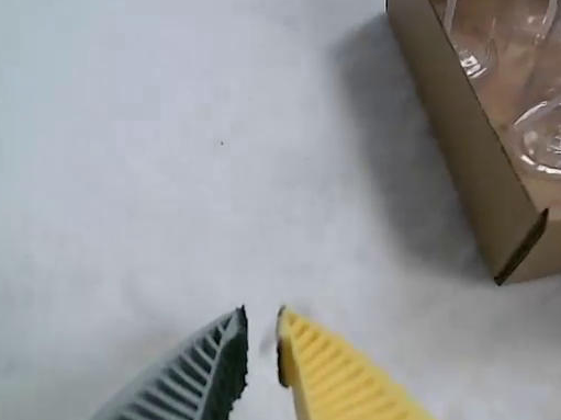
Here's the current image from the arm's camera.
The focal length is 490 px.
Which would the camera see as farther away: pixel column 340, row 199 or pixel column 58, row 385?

Of the two, pixel column 340, row 199 and pixel column 58, row 385, the farther is pixel column 340, row 199.

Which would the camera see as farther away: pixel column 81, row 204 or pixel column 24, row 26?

Of the two, pixel column 81, row 204 and pixel column 24, row 26, the farther is pixel column 24, row 26.

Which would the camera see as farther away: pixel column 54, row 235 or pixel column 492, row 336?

Of the two, pixel column 54, row 235 and pixel column 492, row 336, the farther is pixel column 54, row 235.

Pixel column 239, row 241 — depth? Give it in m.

In this image, the depth of pixel column 239, row 241 is roughly 0.212m.

